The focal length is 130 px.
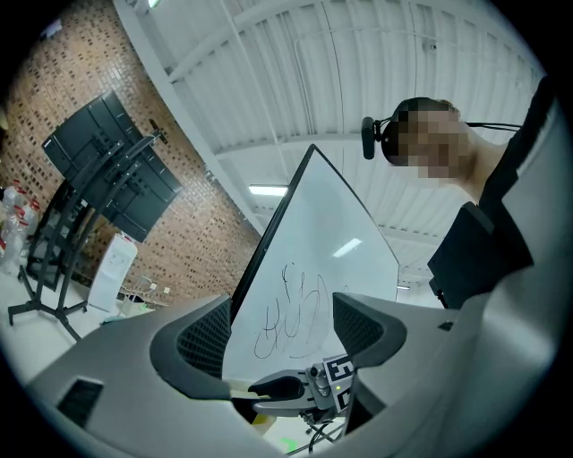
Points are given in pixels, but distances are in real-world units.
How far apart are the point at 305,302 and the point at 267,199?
2770 mm

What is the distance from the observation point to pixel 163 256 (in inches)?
62.61

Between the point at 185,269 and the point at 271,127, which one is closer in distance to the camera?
the point at 271,127

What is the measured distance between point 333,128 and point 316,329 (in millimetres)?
1832

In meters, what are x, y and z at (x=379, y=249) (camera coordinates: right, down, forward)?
(0.543, 0.123, 0.682)

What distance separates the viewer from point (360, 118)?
1.11 m

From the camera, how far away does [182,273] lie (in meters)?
1.90

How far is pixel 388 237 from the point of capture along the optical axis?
2.32m

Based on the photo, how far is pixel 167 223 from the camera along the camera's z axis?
1618 millimetres

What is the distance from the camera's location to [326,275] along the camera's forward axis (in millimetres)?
375

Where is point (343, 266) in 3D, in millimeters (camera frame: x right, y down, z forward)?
(201, 132, 434)

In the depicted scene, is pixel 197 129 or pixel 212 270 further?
pixel 212 270

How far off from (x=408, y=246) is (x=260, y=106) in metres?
3.89

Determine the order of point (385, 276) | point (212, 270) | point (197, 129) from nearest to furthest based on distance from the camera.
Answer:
point (385, 276) → point (197, 129) → point (212, 270)

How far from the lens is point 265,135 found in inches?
67.03

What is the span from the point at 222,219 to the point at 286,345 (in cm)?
268.5

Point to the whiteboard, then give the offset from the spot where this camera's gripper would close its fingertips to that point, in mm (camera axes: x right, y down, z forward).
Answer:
(313, 260), offset (70, 36, 246)

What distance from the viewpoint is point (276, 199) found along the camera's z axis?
2.84m
